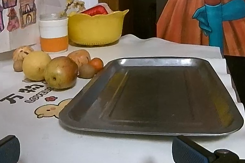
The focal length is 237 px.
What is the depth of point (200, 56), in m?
0.56
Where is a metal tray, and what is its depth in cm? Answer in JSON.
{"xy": [152, 98], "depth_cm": 32.2}
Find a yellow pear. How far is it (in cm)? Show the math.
Position in the image: (37, 65)
Endpoints: (30, 79), (40, 51)
Span in pixels = √((40 − 30)² + (79 − 51)²) = 30 px
True span ≈ 5.4 cm
Depth = focal length × true span ÷ span in pixels = 237 × 5.4 ÷ 30 = 42.7 cm
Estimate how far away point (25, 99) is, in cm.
34.2
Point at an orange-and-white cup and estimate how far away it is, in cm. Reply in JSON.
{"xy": [54, 35], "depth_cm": 61.6}
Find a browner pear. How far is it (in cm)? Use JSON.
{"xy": [61, 72], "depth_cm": 35.3}
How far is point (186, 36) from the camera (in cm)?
94.6
